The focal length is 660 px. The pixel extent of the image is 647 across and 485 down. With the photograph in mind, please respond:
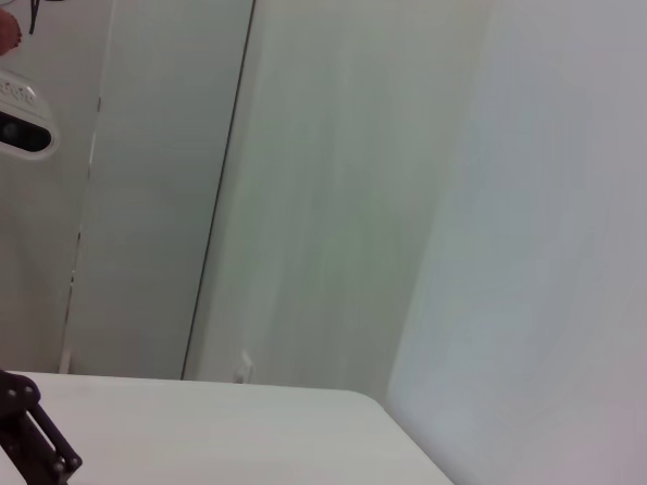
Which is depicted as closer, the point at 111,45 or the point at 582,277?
the point at 582,277

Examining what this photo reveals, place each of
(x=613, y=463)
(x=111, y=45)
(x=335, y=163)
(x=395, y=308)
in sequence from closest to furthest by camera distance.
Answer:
(x=613, y=463) < (x=395, y=308) < (x=335, y=163) < (x=111, y=45)

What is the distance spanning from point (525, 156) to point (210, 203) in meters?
0.880

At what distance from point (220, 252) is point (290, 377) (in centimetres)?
41.8

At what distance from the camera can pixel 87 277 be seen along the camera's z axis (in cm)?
130.7

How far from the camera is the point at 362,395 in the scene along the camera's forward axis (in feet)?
2.440

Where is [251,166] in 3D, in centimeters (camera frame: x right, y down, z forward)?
(-13.7, -14.4, 125.5)

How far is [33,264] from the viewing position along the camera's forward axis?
1.259 meters

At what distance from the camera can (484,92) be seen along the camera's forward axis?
64.9 cm

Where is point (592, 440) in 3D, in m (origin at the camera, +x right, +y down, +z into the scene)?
(0.192, 0.142, 0.475)

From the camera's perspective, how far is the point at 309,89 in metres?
1.076

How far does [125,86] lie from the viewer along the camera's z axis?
4.053 ft

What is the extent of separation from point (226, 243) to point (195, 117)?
255 mm

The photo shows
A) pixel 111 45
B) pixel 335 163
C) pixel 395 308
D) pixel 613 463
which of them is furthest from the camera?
pixel 111 45

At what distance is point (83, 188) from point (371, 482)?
906 millimetres

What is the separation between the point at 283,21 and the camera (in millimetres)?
1192

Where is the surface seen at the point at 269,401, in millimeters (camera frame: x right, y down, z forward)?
(-55, 160, 661)

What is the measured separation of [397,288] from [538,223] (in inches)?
10.22

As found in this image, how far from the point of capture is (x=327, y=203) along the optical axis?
0.983 metres

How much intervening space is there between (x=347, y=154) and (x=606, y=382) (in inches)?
21.66

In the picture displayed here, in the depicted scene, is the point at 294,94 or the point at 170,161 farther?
the point at 170,161

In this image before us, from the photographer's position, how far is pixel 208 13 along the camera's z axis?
49.75 inches

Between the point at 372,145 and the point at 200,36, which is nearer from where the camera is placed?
the point at 372,145
